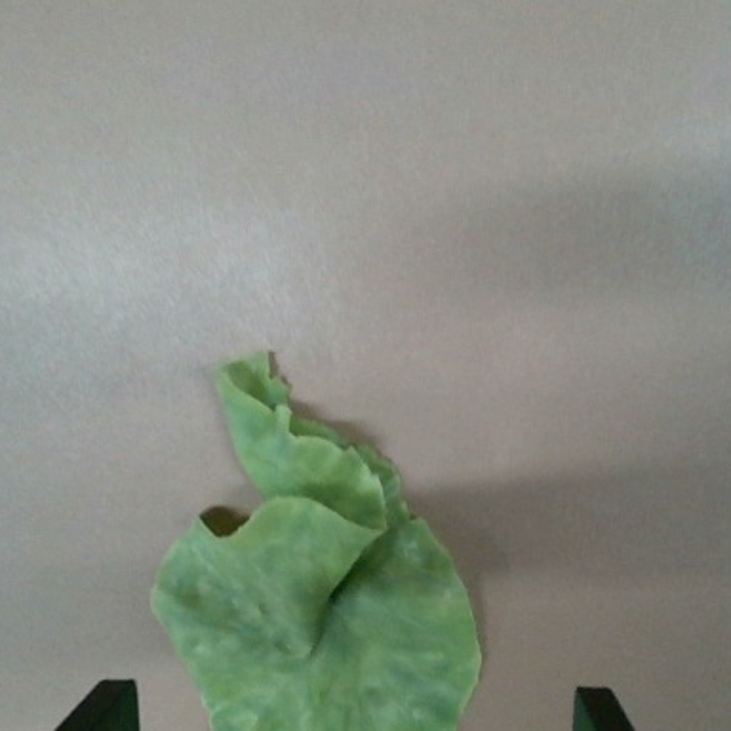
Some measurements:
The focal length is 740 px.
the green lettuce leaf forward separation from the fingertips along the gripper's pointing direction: 7.3cm
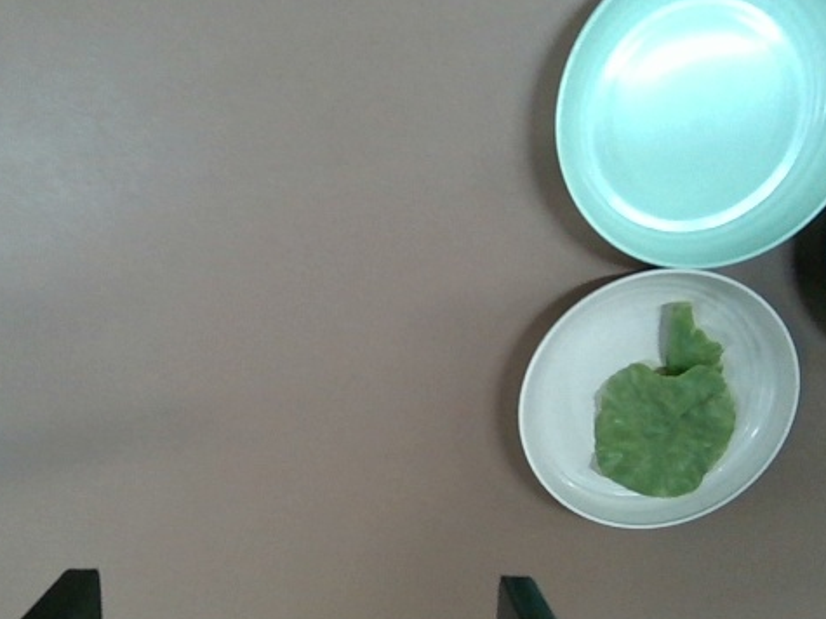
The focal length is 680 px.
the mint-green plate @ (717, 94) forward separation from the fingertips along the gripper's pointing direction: 28.9cm
